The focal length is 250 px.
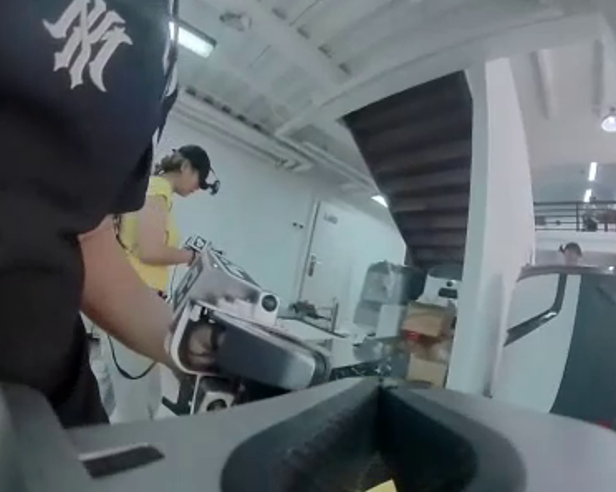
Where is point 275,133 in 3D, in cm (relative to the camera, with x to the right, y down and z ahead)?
(-42.6, -134.1, 296.0)

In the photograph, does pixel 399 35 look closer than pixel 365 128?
Yes

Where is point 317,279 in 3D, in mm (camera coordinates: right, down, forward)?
(123, 484, 3697)

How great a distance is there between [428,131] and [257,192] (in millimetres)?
2190

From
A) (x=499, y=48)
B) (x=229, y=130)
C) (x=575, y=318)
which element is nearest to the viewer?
(x=575, y=318)

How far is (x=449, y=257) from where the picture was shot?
2.717 metres

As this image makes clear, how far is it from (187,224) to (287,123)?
5.143 feet

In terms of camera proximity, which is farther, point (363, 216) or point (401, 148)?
point (363, 216)

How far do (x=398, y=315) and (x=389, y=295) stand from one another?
0.534 meters

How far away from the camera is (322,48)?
1647 millimetres

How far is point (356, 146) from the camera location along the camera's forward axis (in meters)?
2.583

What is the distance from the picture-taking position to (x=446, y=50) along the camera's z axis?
1.149 metres

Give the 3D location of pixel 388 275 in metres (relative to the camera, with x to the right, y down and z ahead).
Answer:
(0.741, 0.282, 2.254)

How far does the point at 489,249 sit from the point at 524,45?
3.937 ft

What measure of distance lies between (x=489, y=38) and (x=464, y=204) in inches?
60.35

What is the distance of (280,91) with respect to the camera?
8.332 feet

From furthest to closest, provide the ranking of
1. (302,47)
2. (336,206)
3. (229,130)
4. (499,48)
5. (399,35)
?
(336,206) > (229,130) > (302,47) > (399,35) > (499,48)

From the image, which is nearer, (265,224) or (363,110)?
(363,110)

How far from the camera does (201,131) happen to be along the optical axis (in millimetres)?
2907

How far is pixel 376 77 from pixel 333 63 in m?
0.372

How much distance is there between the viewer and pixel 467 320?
93.1cm

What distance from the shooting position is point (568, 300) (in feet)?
2.332

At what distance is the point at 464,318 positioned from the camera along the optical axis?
0.944m
